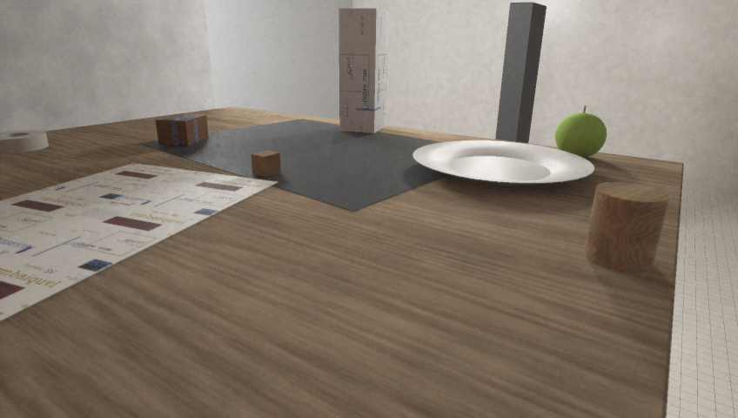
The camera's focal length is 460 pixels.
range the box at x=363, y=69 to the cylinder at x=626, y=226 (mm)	545
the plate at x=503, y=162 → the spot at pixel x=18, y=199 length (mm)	538
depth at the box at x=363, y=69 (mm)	764
